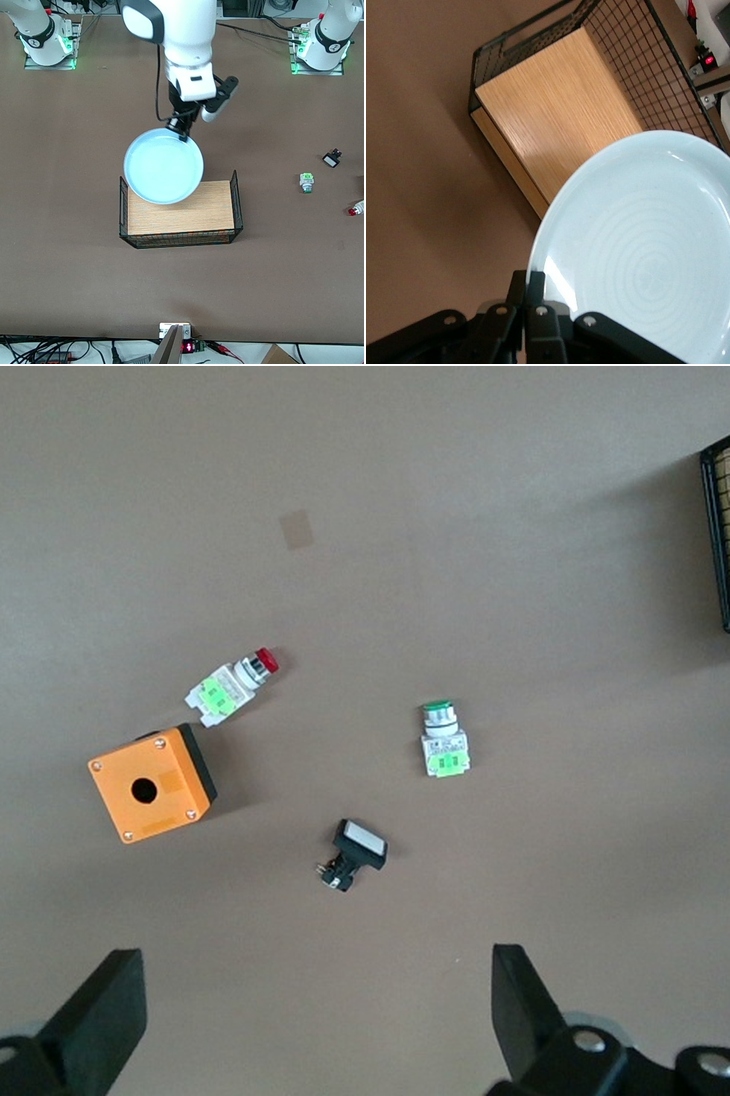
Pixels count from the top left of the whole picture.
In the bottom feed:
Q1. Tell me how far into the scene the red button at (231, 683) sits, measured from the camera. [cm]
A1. It's about 49.9 centimetres away.

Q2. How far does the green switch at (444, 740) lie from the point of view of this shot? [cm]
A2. It's 51.1 centimetres away.

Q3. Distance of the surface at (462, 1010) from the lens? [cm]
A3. 59.0 centimetres.

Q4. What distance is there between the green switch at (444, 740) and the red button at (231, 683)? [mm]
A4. About 189 millimetres.

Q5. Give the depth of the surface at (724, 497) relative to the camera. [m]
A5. 0.490 metres or so.

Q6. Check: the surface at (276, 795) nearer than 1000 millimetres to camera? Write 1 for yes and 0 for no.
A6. 1

